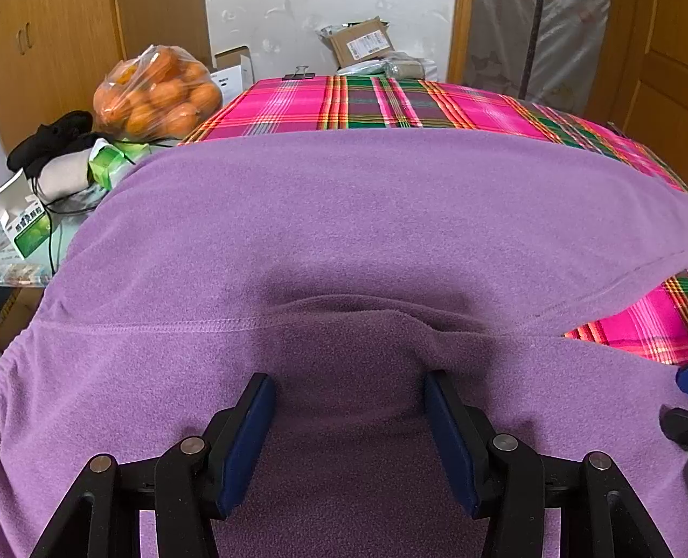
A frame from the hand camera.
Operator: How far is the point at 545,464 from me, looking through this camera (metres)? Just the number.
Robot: 0.065
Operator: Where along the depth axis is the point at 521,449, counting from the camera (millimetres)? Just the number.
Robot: 68
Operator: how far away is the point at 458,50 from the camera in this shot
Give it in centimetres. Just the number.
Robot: 100.2
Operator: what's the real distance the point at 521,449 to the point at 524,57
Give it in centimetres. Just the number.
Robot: 176.8
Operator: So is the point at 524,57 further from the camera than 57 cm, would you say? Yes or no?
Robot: yes
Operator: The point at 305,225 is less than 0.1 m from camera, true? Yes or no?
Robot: no
